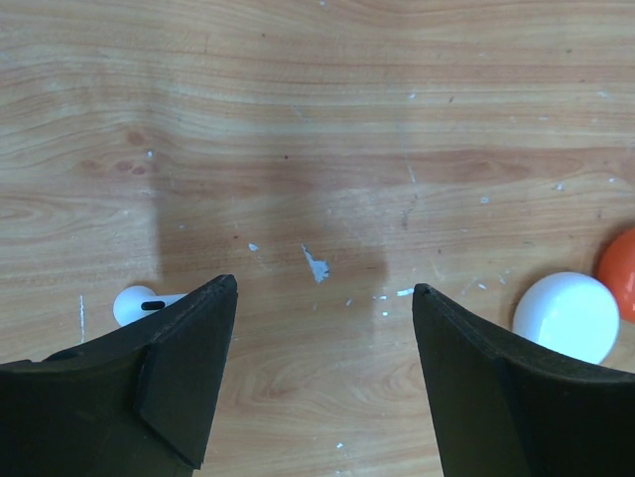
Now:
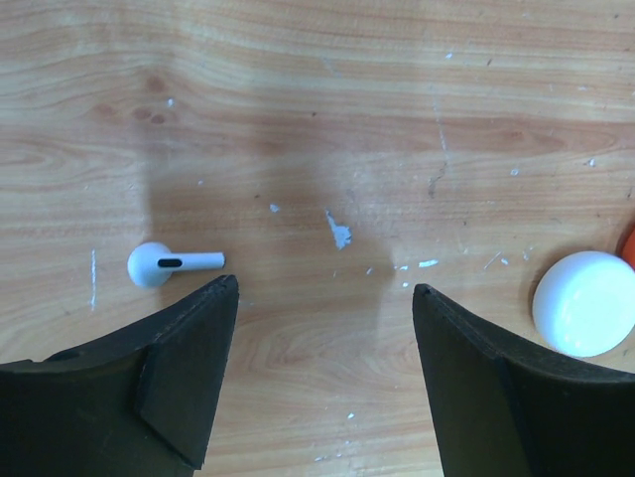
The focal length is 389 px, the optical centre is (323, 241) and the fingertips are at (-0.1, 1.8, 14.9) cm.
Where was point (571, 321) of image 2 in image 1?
[550, 340]
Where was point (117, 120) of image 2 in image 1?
[101, 174]
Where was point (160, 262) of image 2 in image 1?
[143, 305]
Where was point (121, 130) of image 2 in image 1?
[105, 182]
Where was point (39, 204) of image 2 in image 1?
[29, 255]
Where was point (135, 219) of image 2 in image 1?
[120, 264]
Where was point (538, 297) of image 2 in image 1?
[517, 319]
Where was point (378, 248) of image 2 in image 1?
[356, 280]
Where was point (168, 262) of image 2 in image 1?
[151, 305]
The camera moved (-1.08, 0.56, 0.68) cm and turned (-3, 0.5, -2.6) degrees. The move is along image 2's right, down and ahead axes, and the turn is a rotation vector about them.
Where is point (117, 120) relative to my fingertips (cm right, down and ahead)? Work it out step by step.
In image 1: (101, 174)
Lens distortion: small
With the camera's turn undone = (101, 174) rotated by (3, -0.5, 2.6) degrees = (98, 142)
Disparity in y = 142 - 120 = 22 px
Pixels from centre = 142 - 241 = -99 px
Depth = (focal length * move down - pixels from centre * move ahead) / disparity = (389 * 0.56 - (-99) * 0.68) / 22 = (217.84 - (-67.32)) / 22 = 285.16 / 22 = 13.0 cm
Right of the camera = (x - centre x) * depth / focal length = (117 - 323) * 13.0 / 389 = -6.9 cm
Down from the camera = (y - centre y) * depth / focal length = (120 - 241) * 13.0 / 389 = -4.0 cm
From the fingertips = (right, down, depth) - fingertips = (-6.9, -4.0, 13.0) - (-0.1, 1.8, 14.9) = (-6.8, -5.8, -1.9) cm
Would the fingertips close on that exact spot? no
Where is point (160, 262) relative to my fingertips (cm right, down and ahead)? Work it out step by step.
In image 1: (143, 305)
Lens distortion: small
With the camera's turn undone = (143, 305) rotated by (3, -0.5, 2.6) degrees = (138, 276)
Disparity in x = 138 - 160 = -22 px
Pixels from centre = 138 - 323 = -185 px
Depth = (focal length * move right - pixels from centre * move ahead) / disparity = (389 * (-1.08) - (-185) * 0.68) / (-22) = (-420.12 - (-125.8)) / (-22) = -294.32 / (-22) = 13.4 cm
Right of the camera = (x - centre x) * depth / focal length = (160 - 323) * 13.4 / 389 = -5.6 cm
Down from the camera = (y - centre y) * depth / focal length = (262 - 241) * 13.4 / 389 = 0.7 cm
From the fingertips = (right, down, depth) - fingertips = (-5.6, 0.7, 13.4) - (-0.1, 1.8, 14.9) = (-5.5, -1.1, -1.5) cm
Would the fingertips close on that exact spot? no
